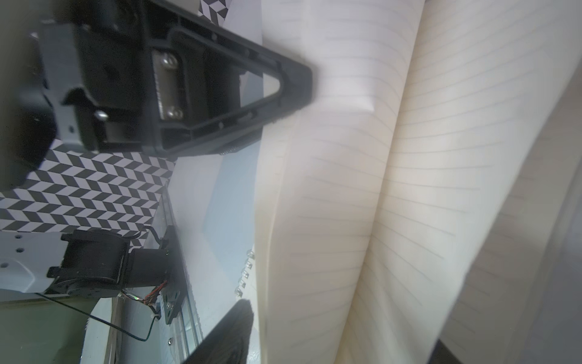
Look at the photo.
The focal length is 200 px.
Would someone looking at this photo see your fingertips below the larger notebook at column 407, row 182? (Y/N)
Y.
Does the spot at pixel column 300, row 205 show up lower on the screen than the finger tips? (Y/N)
N.
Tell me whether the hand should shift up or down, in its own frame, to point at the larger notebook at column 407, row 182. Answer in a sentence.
In the gripper's frame, pointing straight at the larger notebook at column 407, row 182 requires the gripper to move up.
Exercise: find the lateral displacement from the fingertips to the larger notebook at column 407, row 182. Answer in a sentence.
Centering the tool tip on the larger notebook at column 407, row 182 calls for a sideways translation of 5.2 cm to the right.
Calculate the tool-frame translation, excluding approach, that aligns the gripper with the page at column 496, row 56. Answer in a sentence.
To center the page at column 496, row 56 on the tool axis, the gripper moves 7.9 cm to the right and 9.5 cm up.
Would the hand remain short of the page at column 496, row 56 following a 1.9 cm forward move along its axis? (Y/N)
Y.
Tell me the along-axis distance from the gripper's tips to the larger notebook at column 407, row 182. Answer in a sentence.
Ignoring sideways offset, the larger notebook at column 407, row 182 is ahead of the fingertips along the gripper's pointing direction by 3.3 cm.
